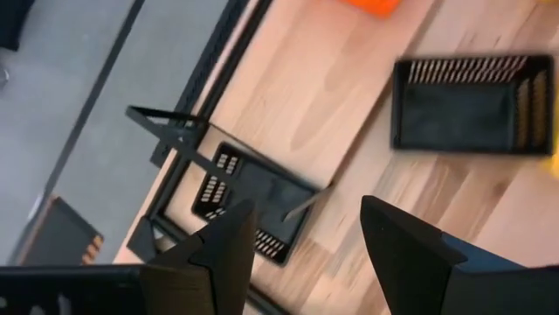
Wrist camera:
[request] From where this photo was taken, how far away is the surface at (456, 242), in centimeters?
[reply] 7cm.
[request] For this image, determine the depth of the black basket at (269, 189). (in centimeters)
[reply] 41cm.
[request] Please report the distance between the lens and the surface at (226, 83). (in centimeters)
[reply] 44cm.
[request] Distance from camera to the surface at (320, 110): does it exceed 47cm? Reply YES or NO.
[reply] NO.
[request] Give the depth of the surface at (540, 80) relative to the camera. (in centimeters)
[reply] 30cm.
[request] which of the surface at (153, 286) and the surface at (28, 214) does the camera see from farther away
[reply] The surface at (28, 214).
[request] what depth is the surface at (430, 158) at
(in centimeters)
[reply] 36cm.
